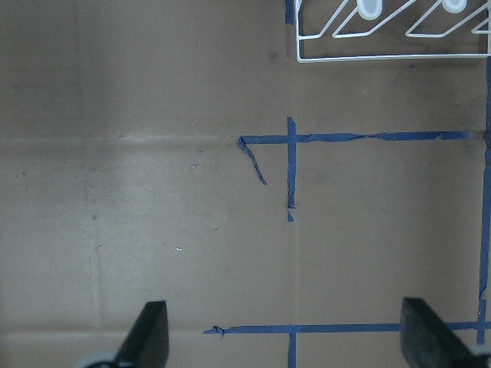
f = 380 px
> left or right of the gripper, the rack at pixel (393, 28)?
right
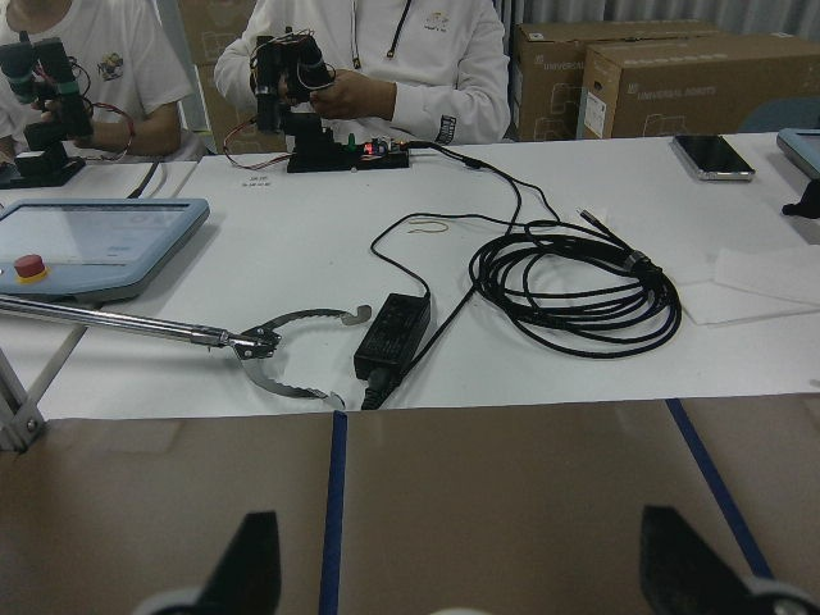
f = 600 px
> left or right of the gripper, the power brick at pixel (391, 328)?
left
